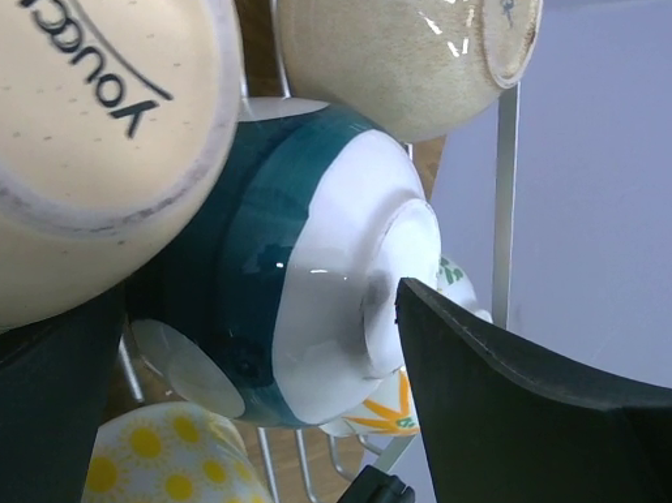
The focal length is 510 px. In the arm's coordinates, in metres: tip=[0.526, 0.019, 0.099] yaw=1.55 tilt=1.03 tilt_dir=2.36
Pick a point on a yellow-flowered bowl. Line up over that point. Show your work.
Yellow-flowered bowl: pixel (172, 471)
Spot straight below the gripper: (257, 290)
Gap right in the picture: about -0.023 m
Gap up in the picture: about -0.053 m
Picture right, in the arm's axes = (cos(yaw), sin(yaw)) = (cos(1.55), sin(1.55)) = (0.021, 1.000)
Picture up, in the arm's axes = (-sin(yaw), cos(yaw)) = (-1.000, 0.021)
Move = gap right * picture right + gap up * picture up = -0.023 * (0.021, 1.000) + (-0.053) * (-1.000, 0.021) = (0.053, -0.024) m
New position = tip + move = (0.526, 0.019) + (0.053, -0.024) = (0.579, -0.005) m
Length of the move = sqrt(0.053^2 + (-0.024)^2) = 0.058 m
Lined up before moving (within 0.02 m)? 0.058 >= 0.02, so no
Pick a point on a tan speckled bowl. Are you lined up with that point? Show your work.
Tan speckled bowl: pixel (410, 5)
Spot straight below the gripper: (257, 290)
Gap right in the picture: about 0.059 m
Gap up in the picture: about 0.085 m
Picture right, in the arm's axes = (cos(yaw), sin(yaw)) = (cos(1.55), sin(1.55)) = (0.021, 1.000)
Picture up, in the arm's axes = (-sin(yaw), cos(yaw)) = (-1.000, 0.021)
Move = gap right * picture right + gap up * picture up = 0.059 * (0.021, 1.000) + 0.085 * (-1.000, 0.021) = (-0.084, 0.061) m
New position = tip + move = (0.526, 0.019) + (-0.084, 0.061) = (0.442, 0.080) m
Length of the move = sqrt((-0.084)^2 + 0.061^2) = 0.104 m
Lined up (within 0.02 m)? 0.104 >= 0.02, so no
